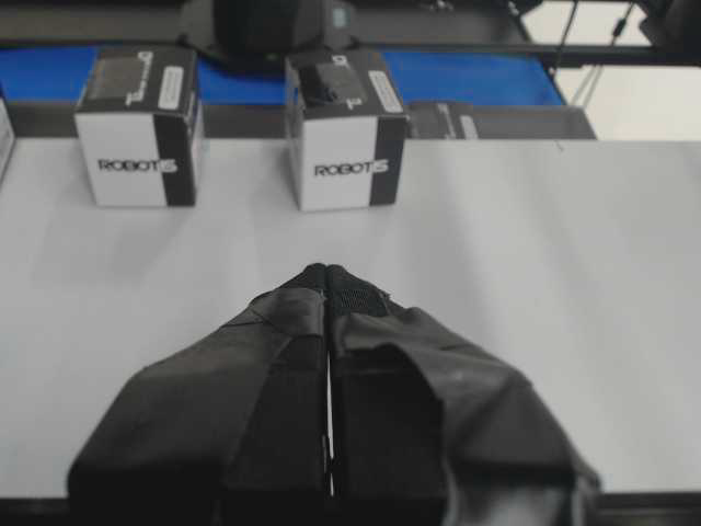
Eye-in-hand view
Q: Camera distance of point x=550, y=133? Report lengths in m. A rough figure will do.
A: 0.61 m from the camera.
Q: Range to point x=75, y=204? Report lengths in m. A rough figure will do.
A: Somewhere near 0.34 m.
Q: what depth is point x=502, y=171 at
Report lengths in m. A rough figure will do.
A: Its depth is about 0.38 m.
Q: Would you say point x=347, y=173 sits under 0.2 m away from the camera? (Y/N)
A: N
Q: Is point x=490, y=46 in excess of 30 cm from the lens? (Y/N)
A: Y
